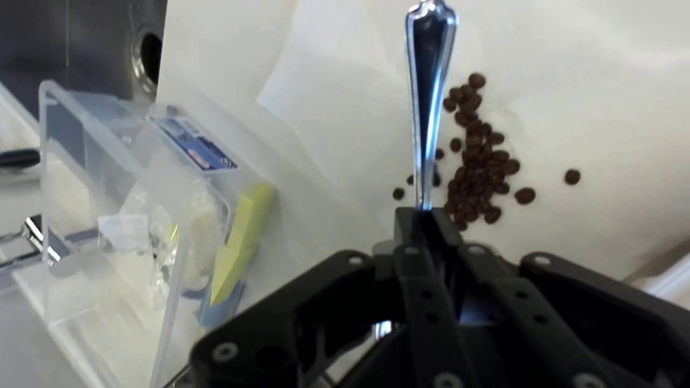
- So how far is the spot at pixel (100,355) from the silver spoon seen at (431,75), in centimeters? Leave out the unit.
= 55.8
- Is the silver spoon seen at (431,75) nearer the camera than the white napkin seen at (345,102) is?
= Yes.
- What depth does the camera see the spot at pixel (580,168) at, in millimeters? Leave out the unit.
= 224
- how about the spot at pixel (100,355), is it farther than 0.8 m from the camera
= No.
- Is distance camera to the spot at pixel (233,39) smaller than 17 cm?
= No.
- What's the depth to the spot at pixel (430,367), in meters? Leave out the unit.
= 0.072
